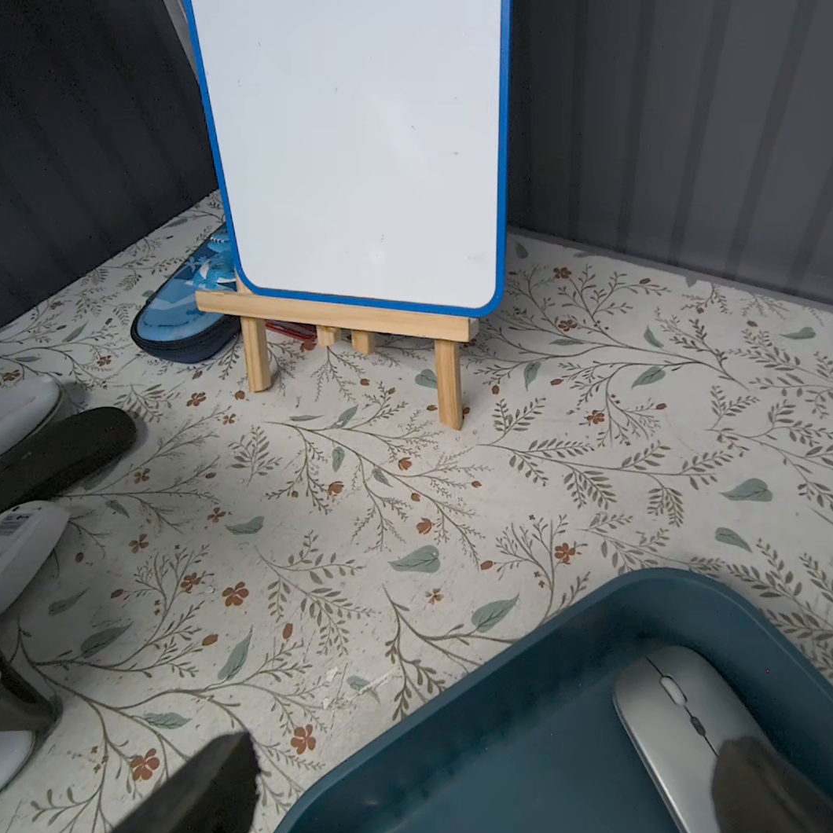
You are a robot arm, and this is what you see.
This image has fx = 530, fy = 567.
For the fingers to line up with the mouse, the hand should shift 92 mm right.
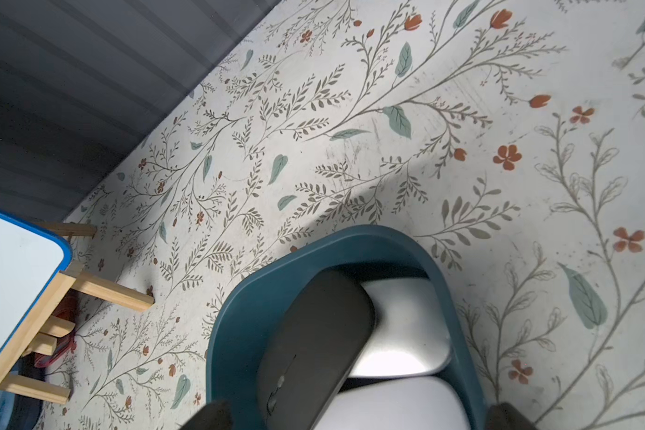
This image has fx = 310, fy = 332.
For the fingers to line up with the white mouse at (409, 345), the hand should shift 28 mm right.
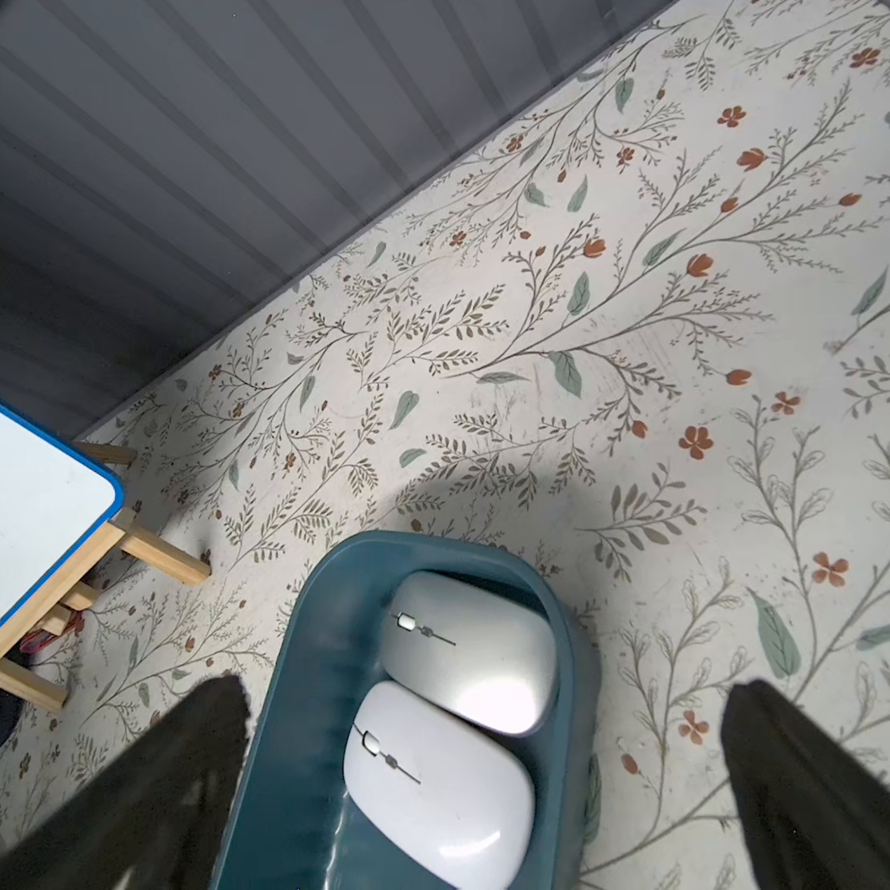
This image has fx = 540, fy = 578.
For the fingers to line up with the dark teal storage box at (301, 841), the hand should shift 102 mm left.
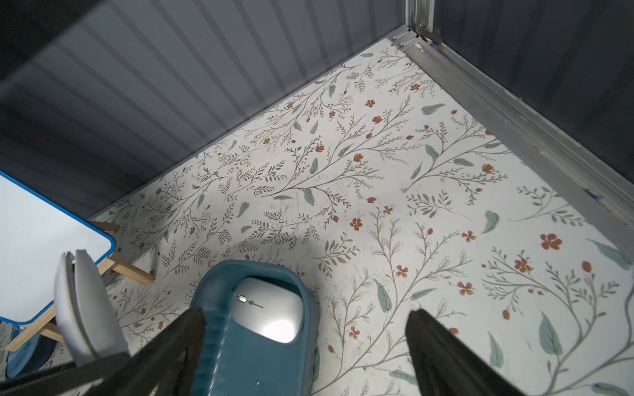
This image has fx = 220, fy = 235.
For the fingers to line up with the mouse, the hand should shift 53 mm left.
